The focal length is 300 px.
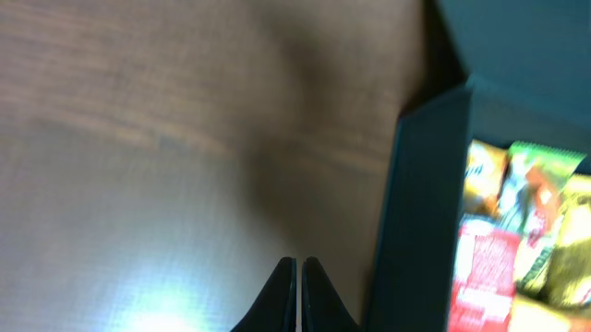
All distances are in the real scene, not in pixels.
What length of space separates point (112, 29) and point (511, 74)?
0.270 m

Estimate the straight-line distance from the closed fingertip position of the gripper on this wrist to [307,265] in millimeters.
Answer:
11

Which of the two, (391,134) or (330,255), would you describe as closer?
(330,255)

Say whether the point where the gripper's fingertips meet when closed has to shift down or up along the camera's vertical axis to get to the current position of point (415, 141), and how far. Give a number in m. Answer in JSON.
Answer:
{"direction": "up", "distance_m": 0.051}

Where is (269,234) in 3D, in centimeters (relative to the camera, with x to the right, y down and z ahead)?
(-2.1, 5.0, 21.8)

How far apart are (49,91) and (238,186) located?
141mm

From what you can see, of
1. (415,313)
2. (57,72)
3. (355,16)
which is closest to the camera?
(415,313)

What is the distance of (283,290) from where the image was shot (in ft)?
0.231

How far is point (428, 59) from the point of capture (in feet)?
0.880

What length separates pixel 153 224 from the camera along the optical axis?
20.3cm

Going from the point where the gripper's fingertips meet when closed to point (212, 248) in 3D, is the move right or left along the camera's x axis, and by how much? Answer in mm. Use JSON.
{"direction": "left", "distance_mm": 58}

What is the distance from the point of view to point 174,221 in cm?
20.6

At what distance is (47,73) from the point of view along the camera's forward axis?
0.659ft

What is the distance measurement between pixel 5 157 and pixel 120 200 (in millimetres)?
74

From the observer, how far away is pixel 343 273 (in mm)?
226

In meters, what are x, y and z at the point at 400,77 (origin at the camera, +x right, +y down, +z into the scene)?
(0.089, -0.078, 0.260)

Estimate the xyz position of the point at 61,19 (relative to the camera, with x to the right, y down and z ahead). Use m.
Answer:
(-0.165, -0.102, 0.207)

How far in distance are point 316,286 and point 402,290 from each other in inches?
5.64

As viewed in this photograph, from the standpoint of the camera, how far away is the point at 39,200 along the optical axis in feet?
0.623

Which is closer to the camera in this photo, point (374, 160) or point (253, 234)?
point (253, 234)

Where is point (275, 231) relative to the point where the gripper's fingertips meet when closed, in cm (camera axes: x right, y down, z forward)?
(-1.5, 1.4, 12.4)

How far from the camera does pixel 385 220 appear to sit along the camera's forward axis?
230 mm

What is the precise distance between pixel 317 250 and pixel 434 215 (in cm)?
8.9

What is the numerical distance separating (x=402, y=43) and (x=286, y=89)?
0.116m

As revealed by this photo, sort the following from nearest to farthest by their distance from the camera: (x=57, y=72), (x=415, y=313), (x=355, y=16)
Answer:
(x=415, y=313) → (x=57, y=72) → (x=355, y=16)

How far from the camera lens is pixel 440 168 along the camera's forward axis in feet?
0.578
